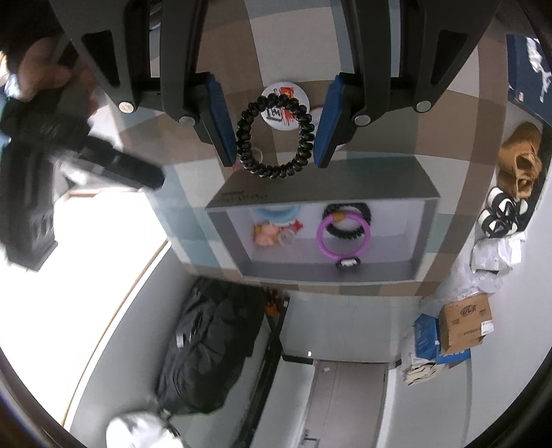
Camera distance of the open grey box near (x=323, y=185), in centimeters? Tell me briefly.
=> 14.9 centimetres.
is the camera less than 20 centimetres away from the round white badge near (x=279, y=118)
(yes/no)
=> Yes
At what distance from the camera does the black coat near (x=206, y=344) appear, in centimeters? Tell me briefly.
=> Looks like 39.4 centimetres.
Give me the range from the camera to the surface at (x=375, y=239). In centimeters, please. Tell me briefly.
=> 21.1 centimetres from the camera.
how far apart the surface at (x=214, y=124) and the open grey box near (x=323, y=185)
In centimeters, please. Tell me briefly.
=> Approximately 9.3 centimetres.
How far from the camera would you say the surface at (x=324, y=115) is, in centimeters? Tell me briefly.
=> Looks like 8.6 centimetres.
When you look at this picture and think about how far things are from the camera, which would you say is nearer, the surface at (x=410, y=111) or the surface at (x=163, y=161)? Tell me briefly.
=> The surface at (x=410, y=111) is nearer.
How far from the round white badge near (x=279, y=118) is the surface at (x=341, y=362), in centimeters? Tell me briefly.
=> I get 251.0 centimetres.
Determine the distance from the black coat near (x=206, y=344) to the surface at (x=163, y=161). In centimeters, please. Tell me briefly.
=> About 39.6 centimetres apart.
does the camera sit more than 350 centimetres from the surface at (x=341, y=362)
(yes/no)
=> No
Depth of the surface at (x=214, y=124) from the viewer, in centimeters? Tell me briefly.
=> Depth: 8.0 centimetres.
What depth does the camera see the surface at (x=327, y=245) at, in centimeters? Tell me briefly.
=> The surface at (x=327, y=245) sits about 22.5 centimetres away.
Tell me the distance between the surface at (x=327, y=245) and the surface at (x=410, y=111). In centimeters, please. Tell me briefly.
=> I get 15.8 centimetres.
